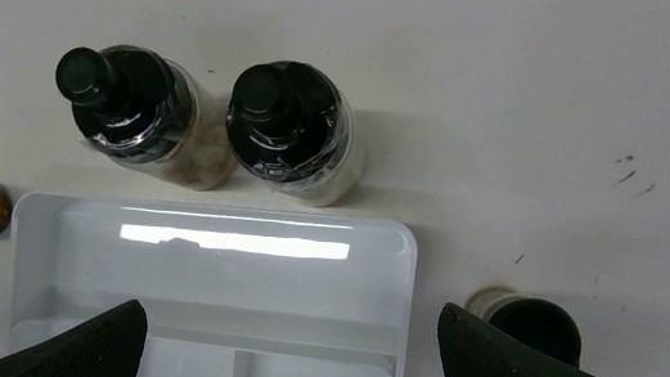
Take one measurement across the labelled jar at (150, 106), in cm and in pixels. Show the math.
True size ~ 5.9 cm
Edges: (123, 164), (172, 62)
Size in pixels = sqrt((172 - 123)**2 + (164 - 62)**2) = 113 px
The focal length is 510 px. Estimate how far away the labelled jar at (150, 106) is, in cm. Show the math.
Distance from the camera = focal length * true size / size in pixels = 510 * 5.9 / 113 = 26.6 cm
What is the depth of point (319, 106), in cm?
23.0
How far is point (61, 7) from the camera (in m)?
0.38
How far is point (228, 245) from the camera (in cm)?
35.3
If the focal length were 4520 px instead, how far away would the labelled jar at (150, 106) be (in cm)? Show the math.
Distance from the camera = focal length * true size / size in pixels = 4520 * 5.9 / 113 = 236.0 cm
